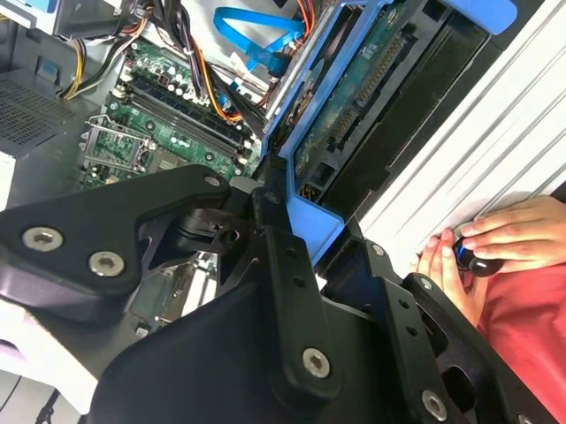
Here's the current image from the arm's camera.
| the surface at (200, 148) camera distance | 418 millimeters |
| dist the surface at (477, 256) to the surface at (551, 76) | 227 millimeters |
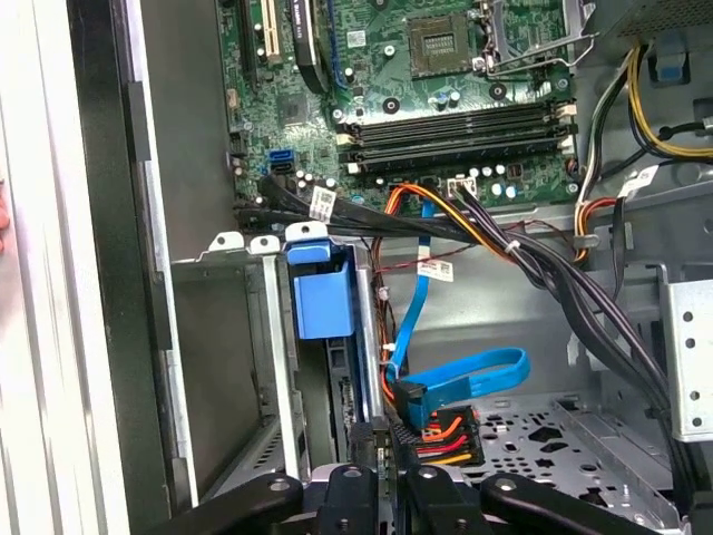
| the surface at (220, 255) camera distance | 195 millimeters |
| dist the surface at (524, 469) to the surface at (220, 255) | 198 millimeters |
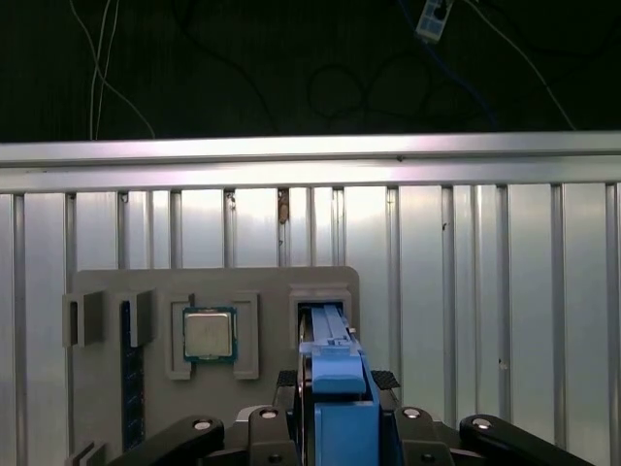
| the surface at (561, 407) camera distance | 278 millimeters |
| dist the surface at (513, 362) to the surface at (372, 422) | 205 millimeters |
